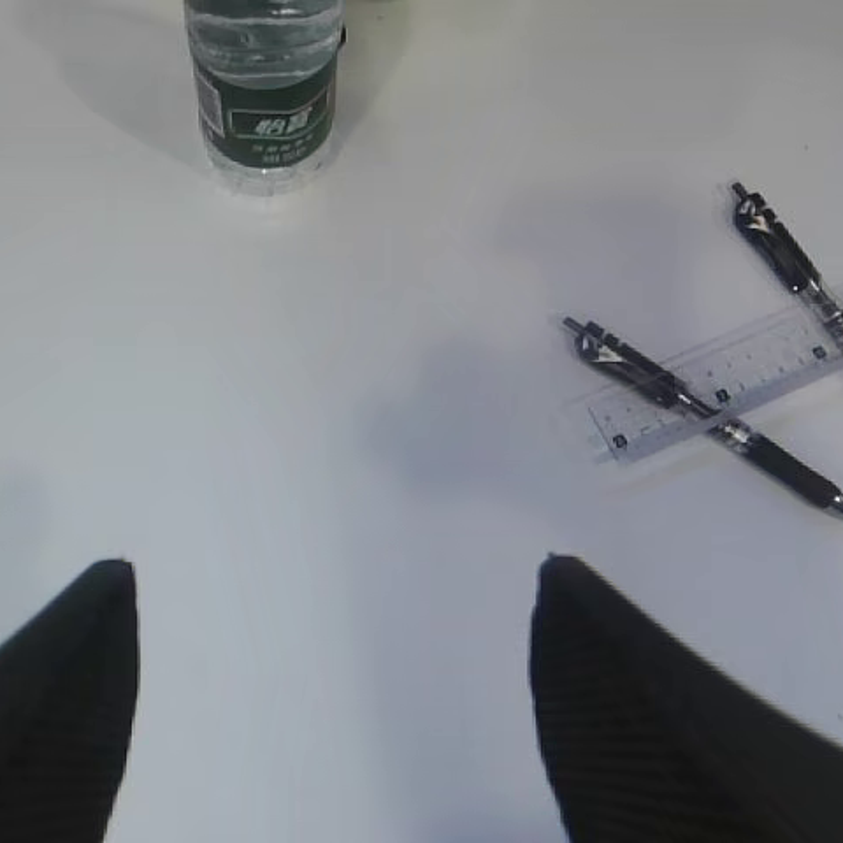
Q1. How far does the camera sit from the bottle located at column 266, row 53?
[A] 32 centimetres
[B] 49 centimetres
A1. [A] 32 centimetres

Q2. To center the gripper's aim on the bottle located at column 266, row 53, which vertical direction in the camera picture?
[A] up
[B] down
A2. [A] up

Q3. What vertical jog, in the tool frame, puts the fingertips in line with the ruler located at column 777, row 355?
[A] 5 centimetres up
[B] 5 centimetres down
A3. [B] 5 centimetres down

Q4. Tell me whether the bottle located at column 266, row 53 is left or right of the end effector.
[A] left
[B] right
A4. [A] left

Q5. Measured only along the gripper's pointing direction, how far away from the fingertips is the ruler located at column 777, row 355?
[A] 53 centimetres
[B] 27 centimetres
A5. [B] 27 centimetres

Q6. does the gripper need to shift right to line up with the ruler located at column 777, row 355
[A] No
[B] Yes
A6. [B] Yes

